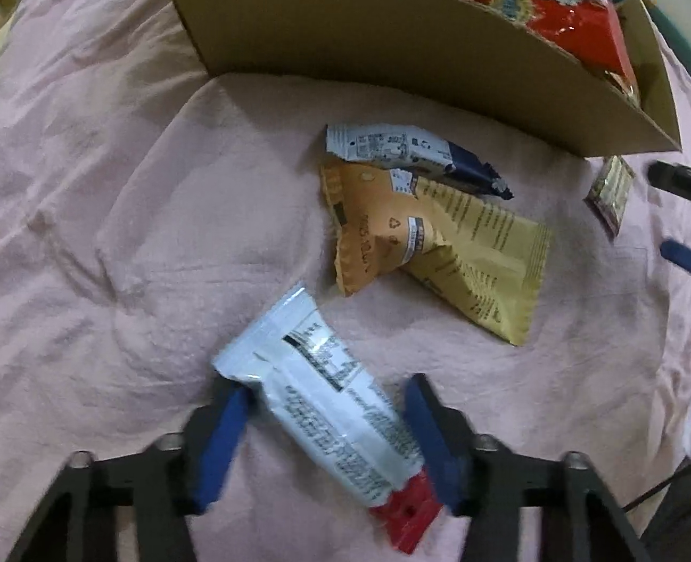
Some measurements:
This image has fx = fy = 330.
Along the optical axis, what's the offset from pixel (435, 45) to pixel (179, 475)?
Estimated -0.053m.
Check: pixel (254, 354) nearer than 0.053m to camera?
No
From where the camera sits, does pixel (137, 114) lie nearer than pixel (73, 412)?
No
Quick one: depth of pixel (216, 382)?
0.092m or so.
